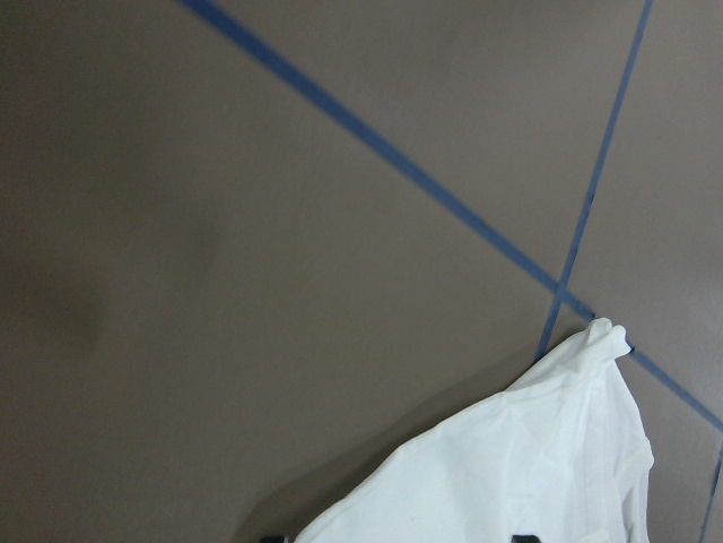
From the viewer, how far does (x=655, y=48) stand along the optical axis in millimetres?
454

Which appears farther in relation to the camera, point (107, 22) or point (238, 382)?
point (238, 382)

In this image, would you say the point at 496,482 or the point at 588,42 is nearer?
the point at 496,482

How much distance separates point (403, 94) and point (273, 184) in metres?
0.097

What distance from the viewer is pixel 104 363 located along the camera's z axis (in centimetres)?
20.3

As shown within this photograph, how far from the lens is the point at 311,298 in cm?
25.5

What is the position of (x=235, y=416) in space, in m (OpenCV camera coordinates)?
(-0.057, 0.064, 0.236)

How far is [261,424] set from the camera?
0.244m

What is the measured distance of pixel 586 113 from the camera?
393 mm

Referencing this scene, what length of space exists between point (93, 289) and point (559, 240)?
0.997 feet

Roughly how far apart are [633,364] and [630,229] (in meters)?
0.116

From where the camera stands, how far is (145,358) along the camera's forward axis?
212 millimetres

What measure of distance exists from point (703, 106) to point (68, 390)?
0.589m

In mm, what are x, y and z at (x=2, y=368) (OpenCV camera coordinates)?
(-126, 33, 183)

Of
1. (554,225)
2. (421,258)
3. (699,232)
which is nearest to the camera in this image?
(421,258)

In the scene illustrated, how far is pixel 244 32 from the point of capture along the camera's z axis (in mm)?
228

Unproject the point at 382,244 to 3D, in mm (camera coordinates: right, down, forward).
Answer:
(11, -16, 279)

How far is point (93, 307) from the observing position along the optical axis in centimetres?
20.0

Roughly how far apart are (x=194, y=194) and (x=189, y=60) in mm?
54

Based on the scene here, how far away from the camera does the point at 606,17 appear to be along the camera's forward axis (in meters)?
0.404

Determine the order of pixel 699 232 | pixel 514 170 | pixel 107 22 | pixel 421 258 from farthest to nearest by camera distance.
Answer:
pixel 699 232 → pixel 514 170 → pixel 421 258 → pixel 107 22

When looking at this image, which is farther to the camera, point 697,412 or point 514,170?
point 697,412

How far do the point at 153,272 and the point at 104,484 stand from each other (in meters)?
0.085
